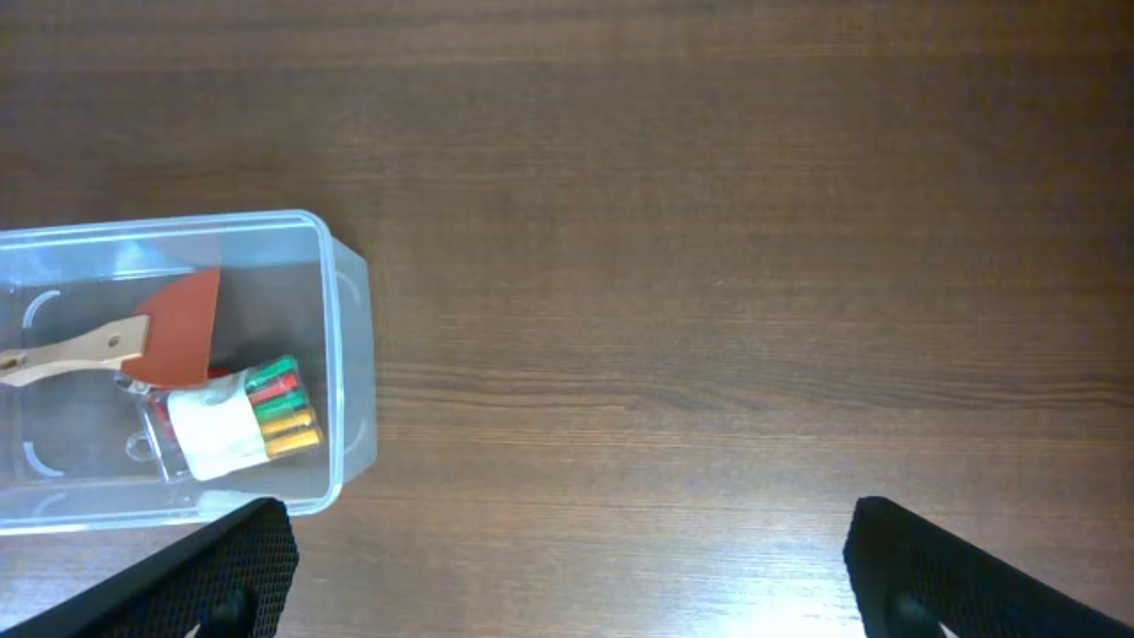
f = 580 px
Where would the container near (80, 272) land, top or bottom, once the image is given a quarter-turn counterclockwise? Answer: bottom
Does dragging the container near (80, 272) rightward take it away from the middle of the image? Answer: no
